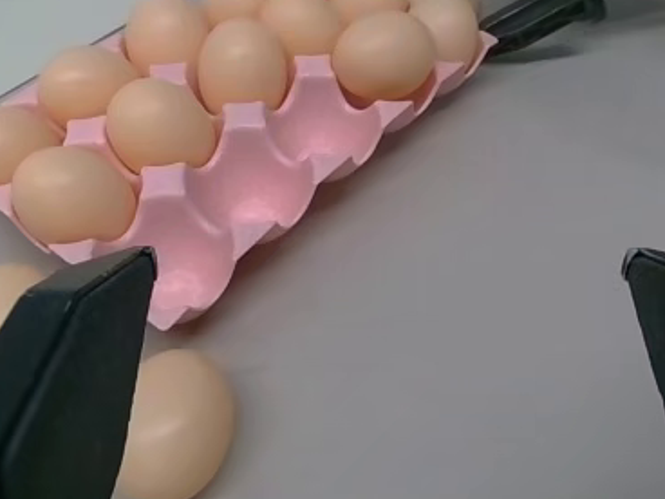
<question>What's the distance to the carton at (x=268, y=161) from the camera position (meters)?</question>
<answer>0.292 m</answer>
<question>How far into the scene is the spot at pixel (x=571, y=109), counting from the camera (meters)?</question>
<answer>0.359 m</answer>
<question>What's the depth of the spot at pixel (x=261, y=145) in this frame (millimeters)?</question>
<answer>290 mm</answer>
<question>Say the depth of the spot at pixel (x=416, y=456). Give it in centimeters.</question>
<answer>23.3 cm</answer>
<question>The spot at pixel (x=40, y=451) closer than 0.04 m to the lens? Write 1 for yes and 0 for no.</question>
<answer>0</answer>
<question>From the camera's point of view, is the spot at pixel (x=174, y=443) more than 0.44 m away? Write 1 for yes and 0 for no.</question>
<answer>0</answer>
